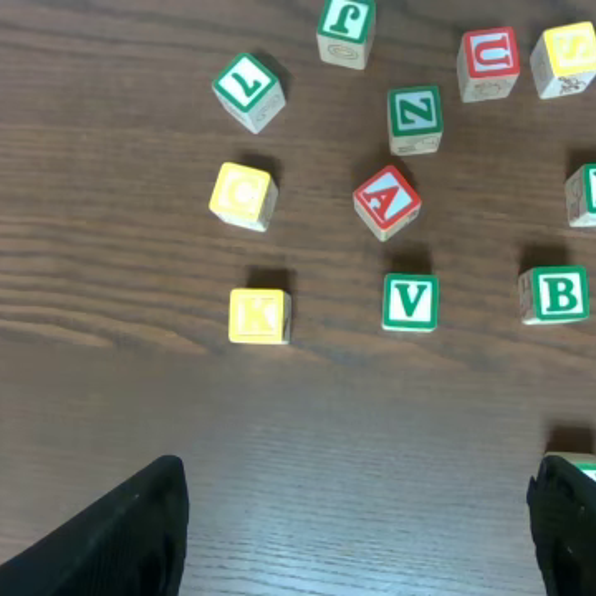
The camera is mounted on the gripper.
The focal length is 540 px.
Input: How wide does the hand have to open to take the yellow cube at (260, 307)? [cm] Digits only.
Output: 3.4
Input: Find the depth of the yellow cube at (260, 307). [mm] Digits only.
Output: 304
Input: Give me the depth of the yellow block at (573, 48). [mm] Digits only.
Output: 314
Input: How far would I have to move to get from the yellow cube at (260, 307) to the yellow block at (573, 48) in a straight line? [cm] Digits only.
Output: 23.7
